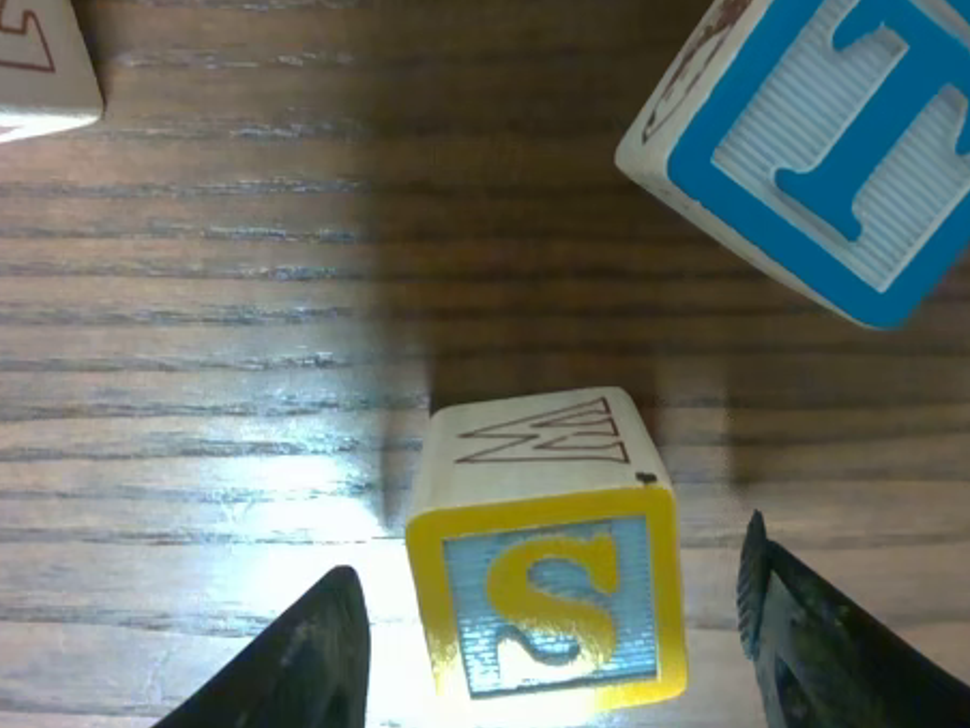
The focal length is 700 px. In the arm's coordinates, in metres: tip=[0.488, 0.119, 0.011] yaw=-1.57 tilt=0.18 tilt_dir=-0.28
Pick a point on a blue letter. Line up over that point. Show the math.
Blue letter: pixel (936, 67)
Going straight down, the gripper lands at: (535, 613)
Gap right in the picture: about 0.035 m
Gap up in the picture: about 0.068 m
Picture right, in the arm's axes = (cos(yaw), sin(yaw)) = (cos(-1.57), sin(-1.57)) = (0.001, -1.000)
Picture up, in the arm's axes = (-sin(yaw), cos(yaw)) = (1.000, 0.001)
Move = gap right * picture right + gap up * picture up = 0.035 * (0.001, -1.000) + 0.068 * (1.000, 0.001) = (0.068, -0.035) m
Goal = tip + move = (0.488, 0.119) + (0.068, -0.035) = (0.556, 0.084) m
Distance to move = sqrt(0.068^2 + (-0.035)^2) = 0.076 m
Lined up to begin with (within 0.02 m)? 0.076 >= 0.02, so no
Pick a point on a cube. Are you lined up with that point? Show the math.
Cube: pixel (539, 535)
Going straight down, the gripper lands at: (535, 613)
Gap right in the picture: about 0.000 m
Gap up in the picture: about 0.020 m
Picture right, in the arm's axes = (cos(yaw), sin(yaw)) = (cos(-1.57), sin(-1.57)) = (0.001, -1.000)
Picture up, in the arm's axes = (-sin(yaw), cos(yaw)) = (1.000, 0.001)
Move = gap right * picture right + gap up * picture up = 0.000 * (0.001, -1.000) + 0.020 * (1.000, 0.001) = (0.020, 0.000) m
Goal = tip + move = (0.488, 0.119) + (0.020, 0.000) = (0.508, 0.119) m
Distance to move = sqrt(0.020^2 + 0.000^2) = 0.02000 m
Lined up (within 0.02 m)? 0.02000 >= 0.02, so no
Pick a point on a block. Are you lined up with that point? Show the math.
Block: pixel (865, 102)
Going straight down, the gripper lands at: (535, 613)
Gap right in the picture: about 0.029 m
Gap up in the picture: about 0.065 m
Picture right, in the arm's axes = (cos(yaw), sin(yaw)) = (cos(-1.57), sin(-1.57)) = (0.001, -1.000)
Picture up, in the arm's axes = (-sin(yaw), cos(yaw)) = (1.000, 0.001)
Move = gap right * picture right + gap up * picture up = 0.029 * (0.001, -1.000) + 0.065 * (1.000, 0.001) = (0.065, -0.029) m
Goal = tip + move = (0.488, 0.119) + (0.065, -0.029) = (0.553, 0.090) m
Distance to move = sqrt(0.065^2 + (-0.029)^2) = 0.071 m
Lined up (within 0.02 m)? 0.071 >= 0.02, so no
